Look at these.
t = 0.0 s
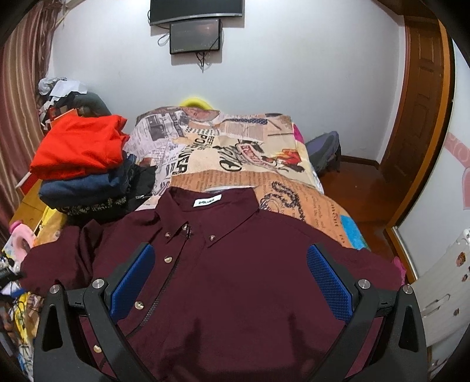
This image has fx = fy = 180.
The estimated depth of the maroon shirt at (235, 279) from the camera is 213 mm.
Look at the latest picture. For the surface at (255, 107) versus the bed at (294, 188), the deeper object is the surface at (255, 107).
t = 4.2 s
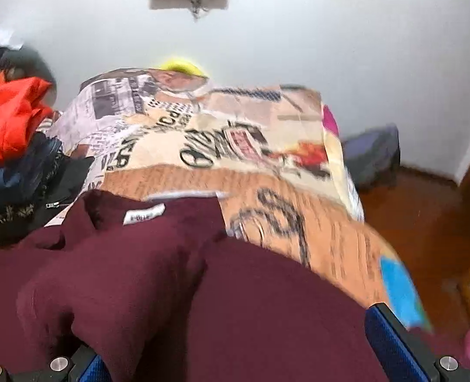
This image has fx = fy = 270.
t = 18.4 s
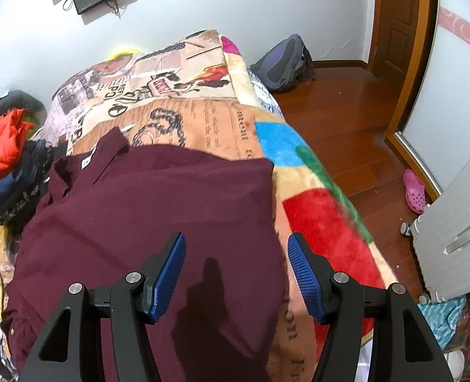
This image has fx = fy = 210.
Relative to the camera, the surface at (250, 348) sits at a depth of 111 mm.
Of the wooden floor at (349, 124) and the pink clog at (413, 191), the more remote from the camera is the wooden floor.
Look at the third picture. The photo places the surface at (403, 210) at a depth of 729 mm.
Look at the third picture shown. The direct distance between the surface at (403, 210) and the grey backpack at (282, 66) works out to 1140 mm.
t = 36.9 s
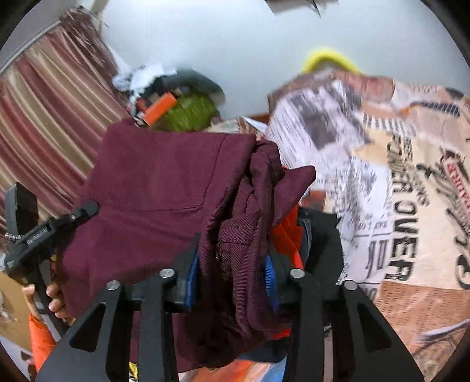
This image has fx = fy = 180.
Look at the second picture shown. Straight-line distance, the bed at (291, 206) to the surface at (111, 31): 1557 mm.
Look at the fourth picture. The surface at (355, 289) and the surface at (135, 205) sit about 166 mm from each other.
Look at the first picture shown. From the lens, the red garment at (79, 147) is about 301 mm away.
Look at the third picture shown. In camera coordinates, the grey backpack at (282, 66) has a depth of 1193 mm.
